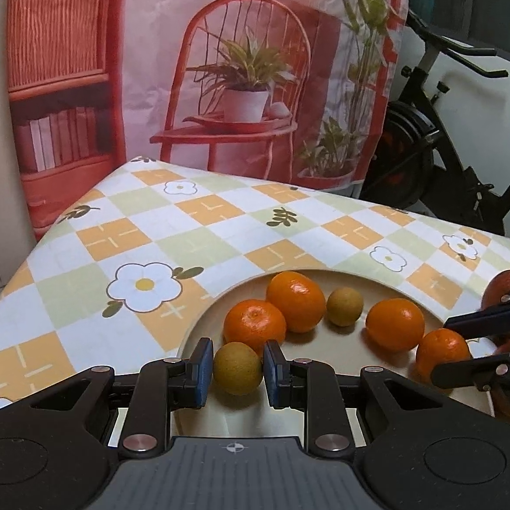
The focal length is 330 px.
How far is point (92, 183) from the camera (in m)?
0.550
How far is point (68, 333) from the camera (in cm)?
18.3
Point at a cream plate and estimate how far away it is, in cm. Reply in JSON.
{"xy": [208, 319], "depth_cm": 17.7}
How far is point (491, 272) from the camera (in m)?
0.299
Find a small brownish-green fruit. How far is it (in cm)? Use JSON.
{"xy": [237, 368], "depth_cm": 13.6}
